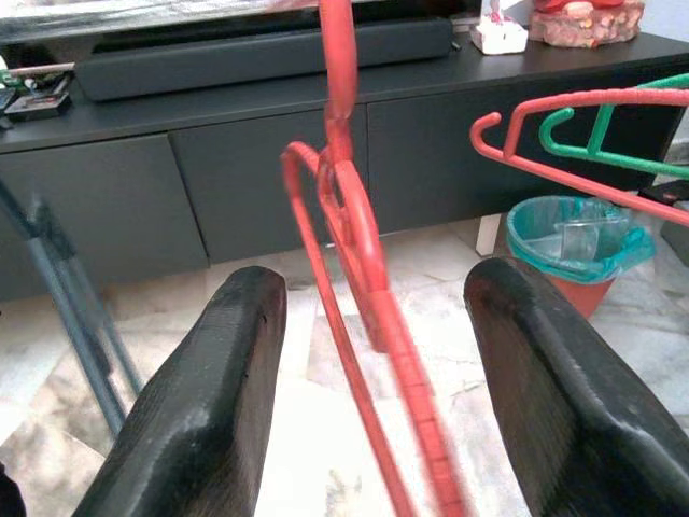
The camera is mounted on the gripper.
> camera distance: point (x=669, y=315) less than point (x=207, y=165)?
no
> camera distance: point (x=23, y=117) less than point (x=613, y=323)?
yes
> camera distance: point (x=214, y=320) less than point (x=162, y=310)?
yes
> How far is point (x=261, y=123) from me, looking through this camera? [inches] Digits only.
31.6
> Estimate how far point (x=669, y=315) lies from point (x=162, y=310) in the physical scene. [inches] Digits only.
49.4
> Estimate, in the real 3D scene, the distance from point (x=261, y=123) to point (x=23, y=117). [inches] Digits only.
17.8
